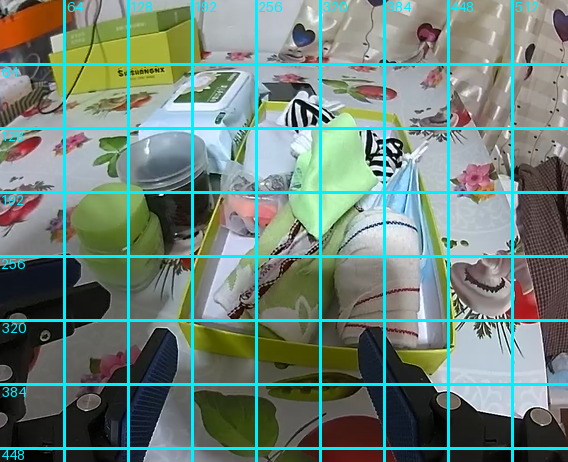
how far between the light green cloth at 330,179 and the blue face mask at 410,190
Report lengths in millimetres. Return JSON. {"estimate_mm": 71}
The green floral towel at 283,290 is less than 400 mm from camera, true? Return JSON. {"estimate": true}
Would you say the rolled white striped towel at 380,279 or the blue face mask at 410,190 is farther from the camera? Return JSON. {"estimate": "blue face mask"}
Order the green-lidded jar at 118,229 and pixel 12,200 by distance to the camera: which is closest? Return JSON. {"estimate": "green-lidded jar at 118,229"}
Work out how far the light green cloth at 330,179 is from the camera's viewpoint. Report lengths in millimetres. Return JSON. {"estimate_mm": 199}
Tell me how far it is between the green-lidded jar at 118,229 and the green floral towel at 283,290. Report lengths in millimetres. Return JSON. {"estimate_mm": 103}
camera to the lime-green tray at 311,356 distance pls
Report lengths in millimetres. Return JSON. {"estimate_mm": 175}
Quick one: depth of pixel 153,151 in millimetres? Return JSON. {"estimate_mm": 247}
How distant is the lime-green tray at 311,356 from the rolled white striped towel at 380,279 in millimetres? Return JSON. {"estimate_mm": 56}
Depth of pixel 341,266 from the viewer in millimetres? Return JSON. {"estimate_mm": 187}
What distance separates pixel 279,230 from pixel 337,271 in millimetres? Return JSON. {"estimate_mm": 43}
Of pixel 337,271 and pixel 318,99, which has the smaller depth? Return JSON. {"estimate": "pixel 337,271"}
